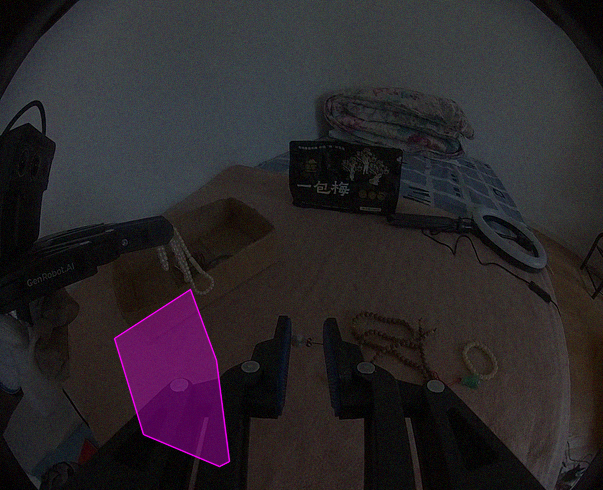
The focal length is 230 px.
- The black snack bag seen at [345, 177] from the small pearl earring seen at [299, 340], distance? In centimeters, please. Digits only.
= 39.2
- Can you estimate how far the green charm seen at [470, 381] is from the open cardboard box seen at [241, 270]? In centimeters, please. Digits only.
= 35.1
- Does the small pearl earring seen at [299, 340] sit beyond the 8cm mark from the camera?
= yes
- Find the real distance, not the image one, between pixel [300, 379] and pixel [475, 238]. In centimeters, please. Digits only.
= 48.5
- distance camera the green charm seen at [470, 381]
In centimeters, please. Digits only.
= 20.4
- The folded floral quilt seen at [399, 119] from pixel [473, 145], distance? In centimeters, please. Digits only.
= 69.3
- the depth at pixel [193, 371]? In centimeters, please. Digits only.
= 24.2
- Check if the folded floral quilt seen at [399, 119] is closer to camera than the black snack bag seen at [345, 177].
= no
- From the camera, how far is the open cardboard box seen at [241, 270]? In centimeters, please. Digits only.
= 32.8
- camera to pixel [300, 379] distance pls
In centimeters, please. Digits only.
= 23.8
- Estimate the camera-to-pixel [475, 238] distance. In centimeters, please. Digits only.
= 43.0
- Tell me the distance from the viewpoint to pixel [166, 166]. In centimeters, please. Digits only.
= 49.6
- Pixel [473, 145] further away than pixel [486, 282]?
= yes
